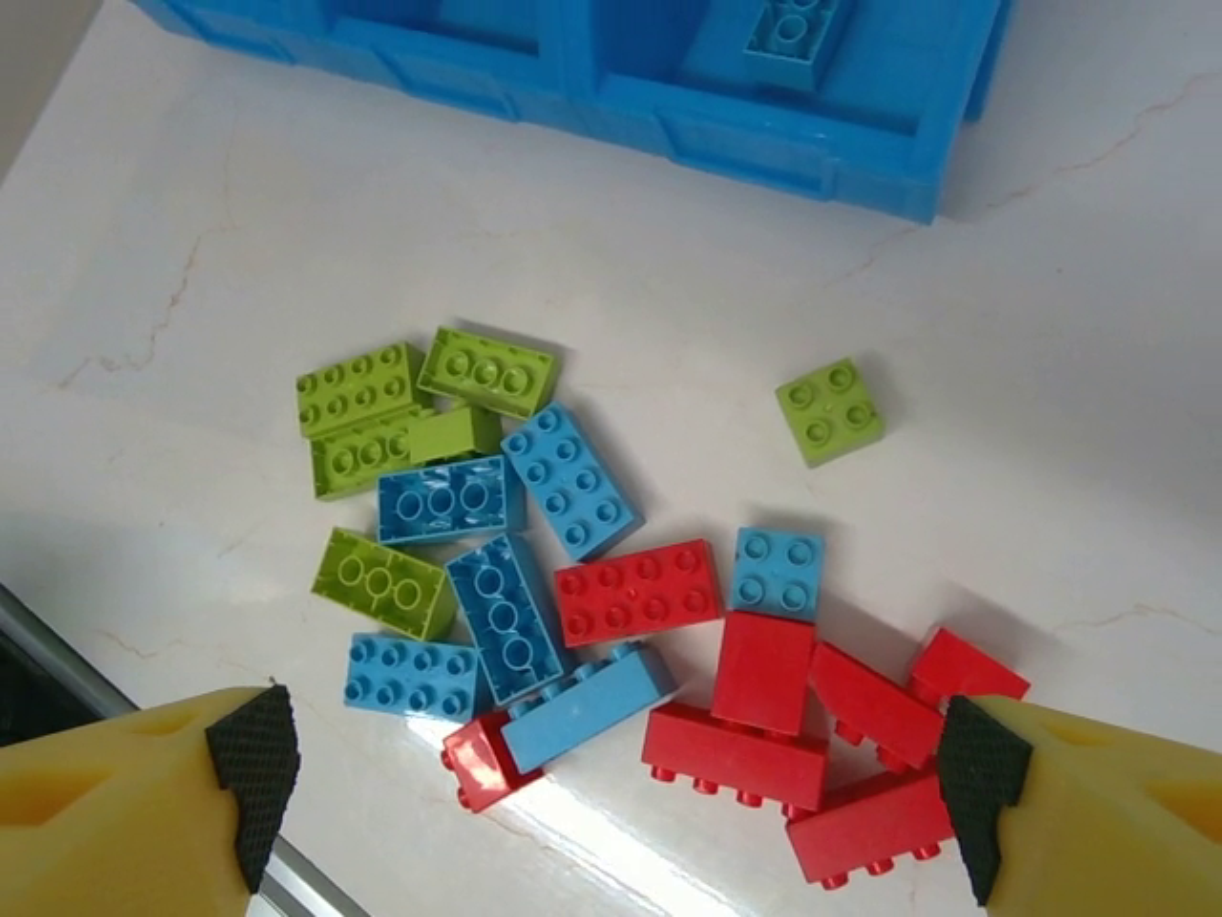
> Is the measured width of the bluish brick at (587, 511) below 2 cm? Return a boolean.
false
> with the light blue brick at (778, 564) as reference, is the green brick at (829, 411) up or down in the image
up
> Could you check if the green brick at (829, 411) is to the left or right of the bluish brick at (587, 511) in this image?
right
> To reach the bluish brick at (587, 511), which way would the light blue brick at (778, 564) need to slide across the image, right or left?
left
